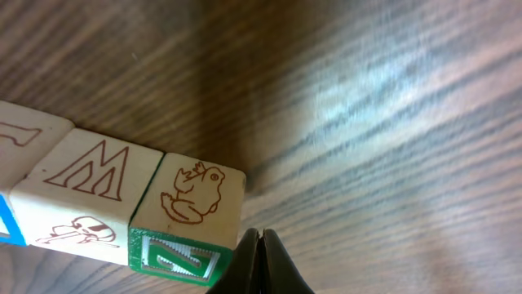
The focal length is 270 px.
1. If you slide a sheet of paper down over the printed photo from its top edge, which of the blue block seen at (15, 239) or the pale block seen at (33, 130) gets hidden first?
A) the pale block B) the blue block
A) the pale block
2. From the viewpoint of someone standing in front of the camera but facing away from the lens, on which side, right or left, does the small wooden block seen at (77, 197) sit relative to the green block seen at (169, 256)?
A) right B) left
B) left
3. With the camera's rightward direction counted as positive, is the sideways correction the gripper needs to line up with the small wooden block seen at (77, 197) positive or negative?
A) negative B) positive
A) negative
4. Would a line sliding down from the top of the photo reach the small wooden block seen at (77, 197) before the green block seen at (169, 256)?
A) no B) yes
B) yes
5. Is the gripper's left side, from the camera's view, the side facing the blue block seen at (15, 239)?
A) yes B) no
A) yes
6. Stitching this image onto the left end of a panorama, would the pale block seen at (33, 130) sit nearer the stitch line than the far edge?
A) yes B) no
B) no
